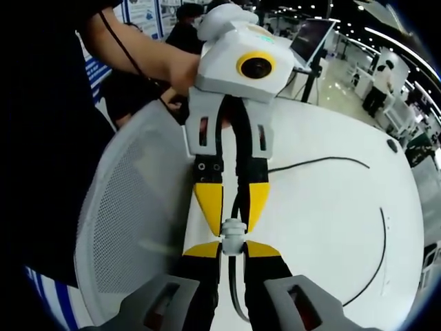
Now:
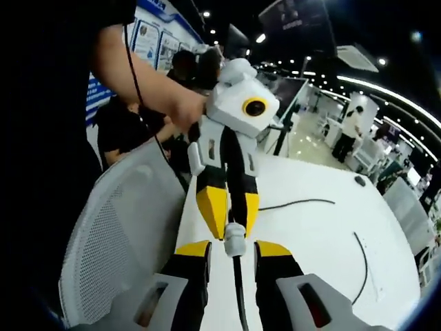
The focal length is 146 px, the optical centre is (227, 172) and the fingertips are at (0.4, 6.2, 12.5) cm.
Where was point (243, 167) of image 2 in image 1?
[251, 147]
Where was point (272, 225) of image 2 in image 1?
[295, 186]
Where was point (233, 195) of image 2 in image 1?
[241, 180]
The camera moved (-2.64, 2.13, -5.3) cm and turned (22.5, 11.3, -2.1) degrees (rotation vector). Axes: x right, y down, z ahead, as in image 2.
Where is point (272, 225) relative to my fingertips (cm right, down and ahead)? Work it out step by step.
Match in image 1: (295, 186)
Lens distortion: too large to triangulate
Estimated depth ≈ 35.2 cm
Right of the camera ≈ 11.9 cm
Down from the camera ≈ 13.9 cm
Offset = (right, down, depth) - fingertips = (11.9, 13.9, 35.2) - (0.4, 6.2, 12.5) = (11.5, 7.7, 22.7) cm
Is that point where the fingertips would close? no
